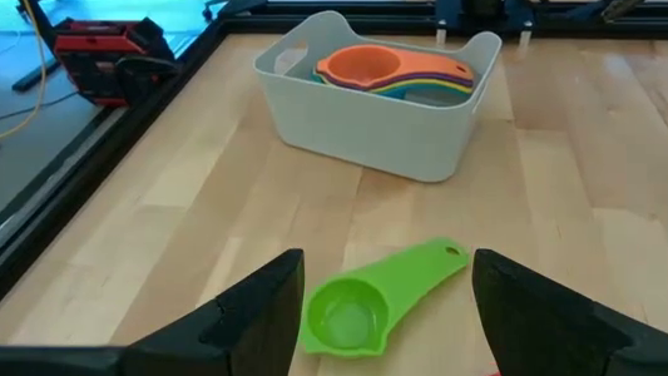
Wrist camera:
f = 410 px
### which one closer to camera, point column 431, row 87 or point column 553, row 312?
point column 553, row 312

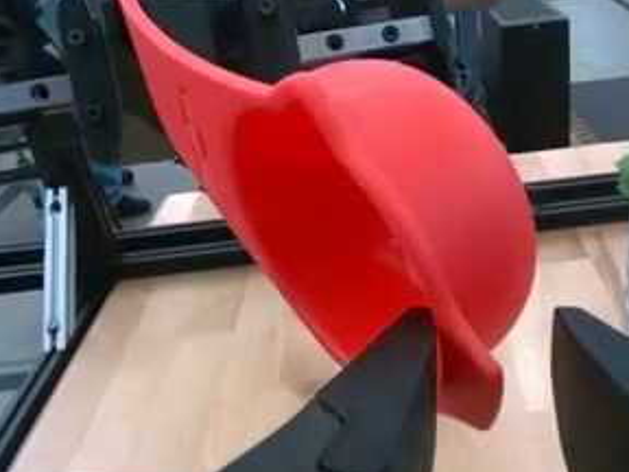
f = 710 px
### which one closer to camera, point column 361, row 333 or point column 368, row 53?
point column 361, row 333

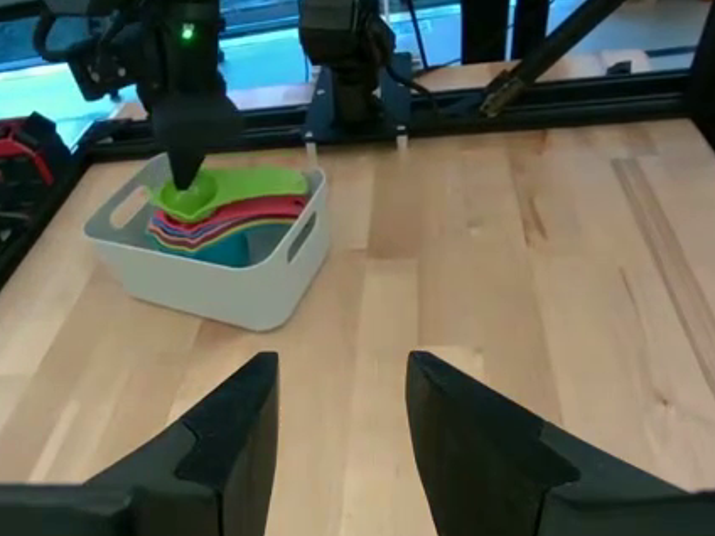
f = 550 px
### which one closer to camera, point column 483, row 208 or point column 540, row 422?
point column 540, row 422

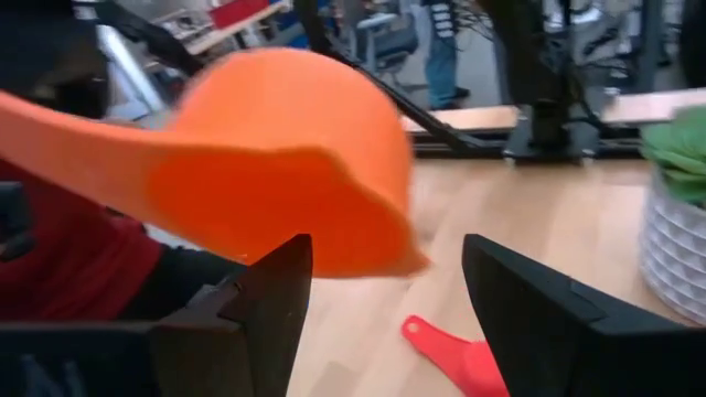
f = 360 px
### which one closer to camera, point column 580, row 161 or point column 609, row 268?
point column 609, row 268

